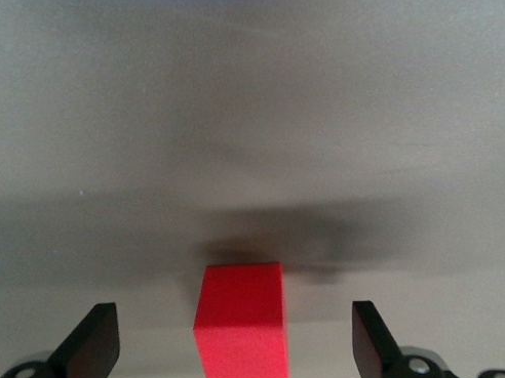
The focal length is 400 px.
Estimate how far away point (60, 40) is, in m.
0.13
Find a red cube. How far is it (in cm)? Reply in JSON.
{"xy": [240, 331], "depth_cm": 15.1}
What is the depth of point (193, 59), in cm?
13.4
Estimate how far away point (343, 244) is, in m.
0.17
